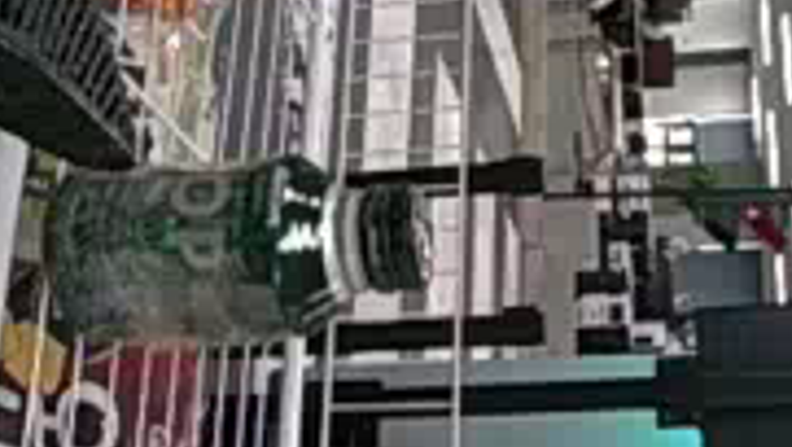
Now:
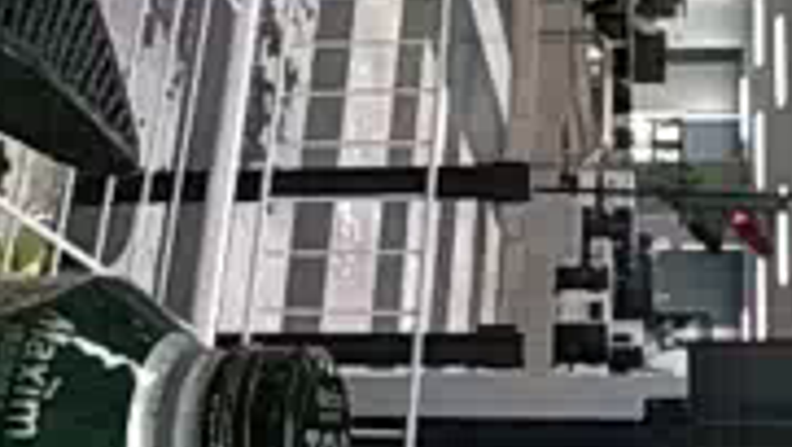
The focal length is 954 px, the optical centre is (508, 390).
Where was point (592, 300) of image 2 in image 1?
[613, 303]
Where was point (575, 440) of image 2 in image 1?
[594, 398]
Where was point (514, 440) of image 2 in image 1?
[539, 401]
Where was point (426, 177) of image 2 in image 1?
[449, 176]
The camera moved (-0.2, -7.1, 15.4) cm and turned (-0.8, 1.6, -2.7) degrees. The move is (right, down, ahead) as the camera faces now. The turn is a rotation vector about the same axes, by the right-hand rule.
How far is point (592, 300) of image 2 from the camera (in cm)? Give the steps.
Same point in image 1: (613, 303)
Lens distortion: small
Corrected for the turn = (613, 303) rotated by (0.8, -1.6, 2.7) degrees = (591, 294)
Parallax in y = 294 - 300 = -6 px, too small to triangulate
Depth ≈ 916.1 cm
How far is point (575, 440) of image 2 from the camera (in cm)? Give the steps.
Same point in image 1: (594, 398)
Lens distortion: small
Corrected for the turn = (594, 398) rotated by (0.8, -1.6, 2.7) degrees = (567, 388)
Parallax in y = 388 - 440 = -52 px
Pixels from centre = 388 - 390 = -2 px
Depth = (focal length × move down - pixels from centre × move ahead) / parallax = (954 × (-7.1) - (-2) × 15.4) / (-52) = (-6773.4 - (-30.8)) / (-52) = -6742.6 / (-52) = 129.7 cm
